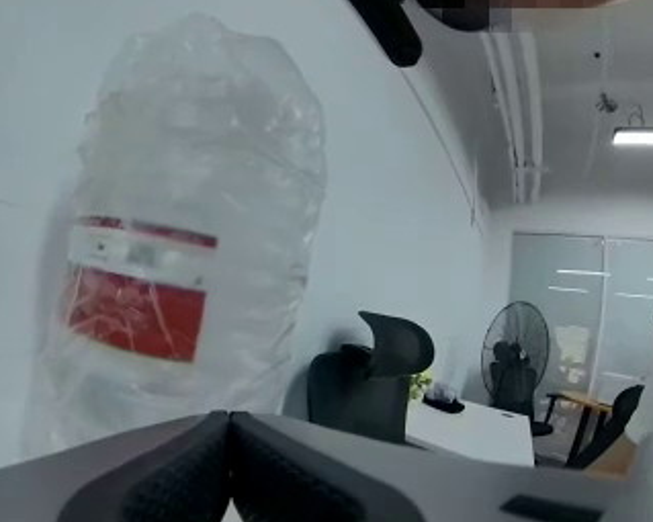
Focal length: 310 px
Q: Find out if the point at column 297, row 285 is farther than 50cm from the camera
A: no
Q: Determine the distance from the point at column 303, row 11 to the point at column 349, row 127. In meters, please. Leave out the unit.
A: 0.326
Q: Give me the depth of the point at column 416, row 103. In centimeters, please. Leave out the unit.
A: 135.9
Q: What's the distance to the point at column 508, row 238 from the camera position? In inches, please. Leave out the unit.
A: 142.8
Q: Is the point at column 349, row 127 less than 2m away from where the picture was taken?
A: yes
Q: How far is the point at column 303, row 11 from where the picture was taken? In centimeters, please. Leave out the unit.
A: 66.8
